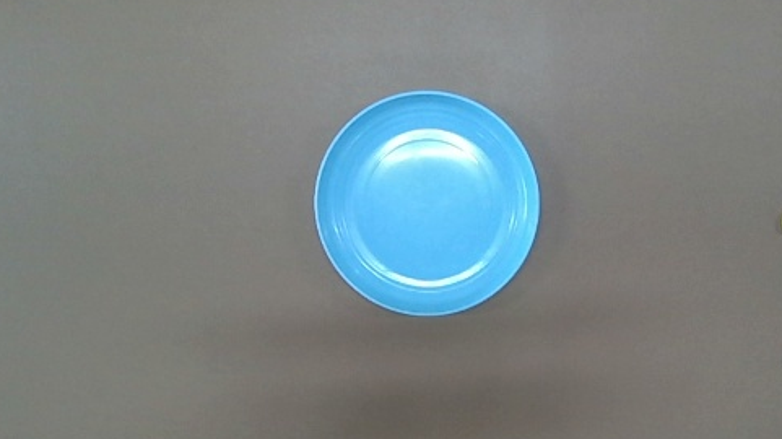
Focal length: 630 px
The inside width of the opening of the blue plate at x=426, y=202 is 18.4 centimeters.
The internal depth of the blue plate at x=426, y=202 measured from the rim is 1.7 centimeters.
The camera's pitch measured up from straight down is 6°.
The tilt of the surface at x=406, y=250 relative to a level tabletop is 3°.
